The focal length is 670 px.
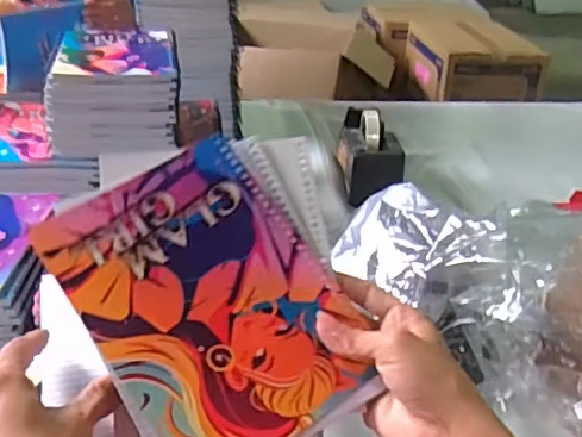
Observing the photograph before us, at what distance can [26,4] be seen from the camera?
118.7 centimetres

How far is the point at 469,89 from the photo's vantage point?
77.76 inches

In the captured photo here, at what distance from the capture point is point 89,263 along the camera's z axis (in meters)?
0.411

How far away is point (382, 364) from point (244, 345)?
0.272 ft

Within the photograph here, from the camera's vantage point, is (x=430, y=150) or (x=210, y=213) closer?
(x=210, y=213)

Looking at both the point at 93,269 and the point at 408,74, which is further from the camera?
the point at 408,74

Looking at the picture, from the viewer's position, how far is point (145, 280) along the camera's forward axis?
41.3 cm

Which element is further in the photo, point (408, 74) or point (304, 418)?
point (408, 74)

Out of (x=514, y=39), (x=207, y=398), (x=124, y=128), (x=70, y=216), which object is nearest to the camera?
(x=207, y=398)

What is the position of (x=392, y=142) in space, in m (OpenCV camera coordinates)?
(0.147, -0.111, 0.968)

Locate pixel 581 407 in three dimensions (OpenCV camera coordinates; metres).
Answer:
(0.236, 0.154, 0.542)

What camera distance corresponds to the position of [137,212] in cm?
43.5

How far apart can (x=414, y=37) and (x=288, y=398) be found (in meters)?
1.836

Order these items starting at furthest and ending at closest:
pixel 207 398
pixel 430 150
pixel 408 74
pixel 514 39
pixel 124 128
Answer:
pixel 408 74 → pixel 514 39 → pixel 430 150 → pixel 124 128 → pixel 207 398

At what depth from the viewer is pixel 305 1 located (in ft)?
7.496

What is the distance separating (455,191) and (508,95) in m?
1.068

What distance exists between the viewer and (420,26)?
6.803 feet

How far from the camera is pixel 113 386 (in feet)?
1.229

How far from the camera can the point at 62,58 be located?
81.8 centimetres

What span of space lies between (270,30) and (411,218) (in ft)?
5.152

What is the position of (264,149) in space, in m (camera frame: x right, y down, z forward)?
(-0.019, -0.049, 0.472)

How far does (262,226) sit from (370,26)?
1876 millimetres

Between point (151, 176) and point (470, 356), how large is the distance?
32.3cm
